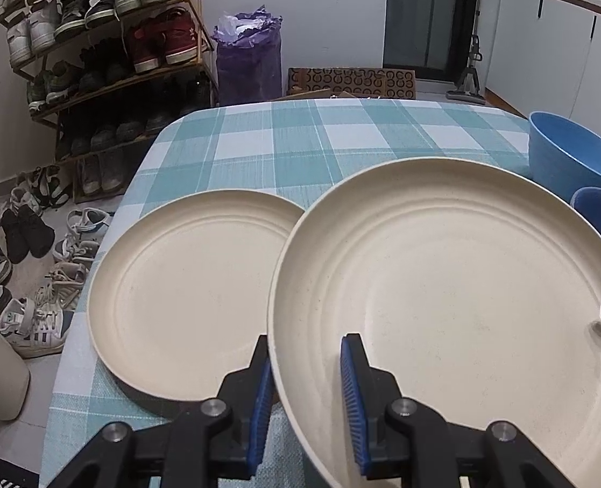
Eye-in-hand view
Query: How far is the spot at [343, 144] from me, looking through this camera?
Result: Approximately 0.42 metres.
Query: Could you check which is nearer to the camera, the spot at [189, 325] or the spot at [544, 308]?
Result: The spot at [544, 308].
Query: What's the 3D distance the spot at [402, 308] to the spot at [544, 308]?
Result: Approximately 0.08 metres.
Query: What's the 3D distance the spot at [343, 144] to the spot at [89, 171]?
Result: Approximately 1.15 metres.
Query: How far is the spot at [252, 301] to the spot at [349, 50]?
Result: Approximately 1.16 metres.
